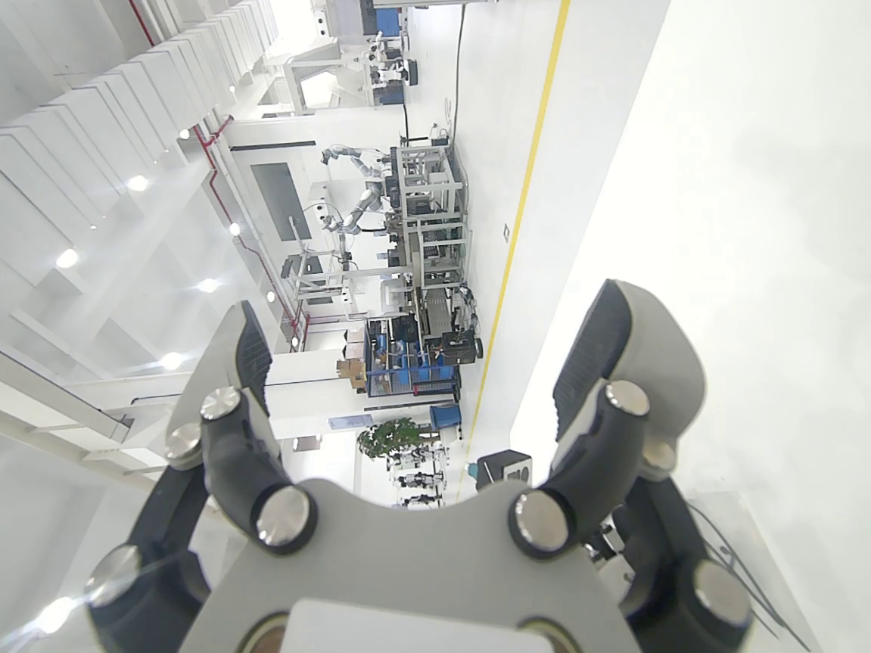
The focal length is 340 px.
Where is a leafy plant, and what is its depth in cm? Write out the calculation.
Pixel: (398, 433)
Edge pixels: (358, 448), (418, 427)
Apparent span = √((418 - 358)² + (448 - 427)²) = 64 px
Actual span ≈ 109.1 cm
Distance = focal length × actual span / apparent span = 340 × 109.1 / 64 = 579.6 cm
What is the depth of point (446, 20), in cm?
390.2
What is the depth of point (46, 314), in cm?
370.1
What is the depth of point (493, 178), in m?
3.072
